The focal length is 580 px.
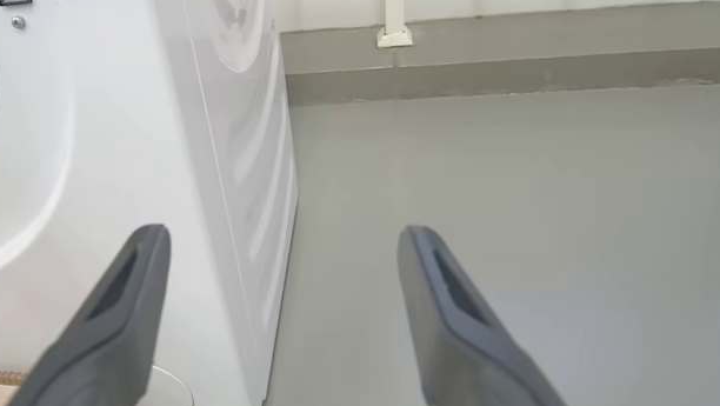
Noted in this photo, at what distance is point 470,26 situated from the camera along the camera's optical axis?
1143mm

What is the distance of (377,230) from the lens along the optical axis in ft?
2.557

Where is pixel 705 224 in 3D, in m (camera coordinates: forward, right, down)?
(0.763, 0.408, 0.022)

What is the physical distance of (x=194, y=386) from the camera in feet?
1.612

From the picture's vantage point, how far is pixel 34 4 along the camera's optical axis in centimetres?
30.5

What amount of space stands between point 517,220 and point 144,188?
54.2 cm

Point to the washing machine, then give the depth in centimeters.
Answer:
[124, 113], 33.1 centimeters

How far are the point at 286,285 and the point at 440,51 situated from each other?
22.40 inches

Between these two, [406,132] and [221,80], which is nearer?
[221,80]

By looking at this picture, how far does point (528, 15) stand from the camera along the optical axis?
1158 millimetres

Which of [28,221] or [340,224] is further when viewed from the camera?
[340,224]

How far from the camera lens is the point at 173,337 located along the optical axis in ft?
1.484

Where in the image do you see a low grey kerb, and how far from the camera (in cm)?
[631,42], 104.9 cm

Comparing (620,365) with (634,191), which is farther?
(634,191)

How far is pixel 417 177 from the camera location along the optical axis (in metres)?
0.868

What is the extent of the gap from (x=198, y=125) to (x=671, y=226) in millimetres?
622

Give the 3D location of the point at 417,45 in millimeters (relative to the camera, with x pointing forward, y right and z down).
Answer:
(1080, 105, -294)

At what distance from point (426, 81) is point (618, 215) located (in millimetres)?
389

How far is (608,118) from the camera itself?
970 millimetres
